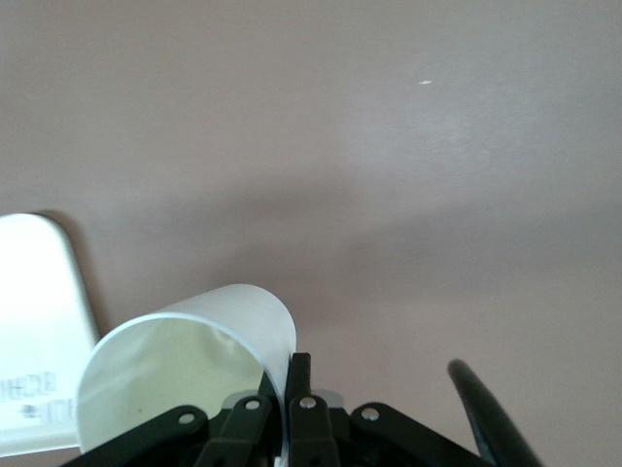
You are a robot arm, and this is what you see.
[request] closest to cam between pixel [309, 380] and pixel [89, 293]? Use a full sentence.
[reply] Comparing pixel [309, 380] with pixel [89, 293], the nearer to the camera is pixel [309, 380].
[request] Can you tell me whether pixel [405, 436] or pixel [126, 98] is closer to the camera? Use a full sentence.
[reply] Out of pixel [405, 436] and pixel [126, 98], closest to the camera is pixel [405, 436].
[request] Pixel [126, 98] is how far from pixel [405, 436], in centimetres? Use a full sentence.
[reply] The actual distance between pixel [405, 436] and pixel [126, 98] is close to 31.9 centimeters.
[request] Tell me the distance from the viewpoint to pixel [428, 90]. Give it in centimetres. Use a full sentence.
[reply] From the look of it, pixel [428, 90] is 28.0 centimeters from the camera.
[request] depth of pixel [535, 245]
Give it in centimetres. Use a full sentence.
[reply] The distance from the camera to pixel [535, 245] is 29.1 centimeters.
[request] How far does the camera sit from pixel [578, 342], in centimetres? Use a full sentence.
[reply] The depth of pixel [578, 342] is 30.0 centimeters.
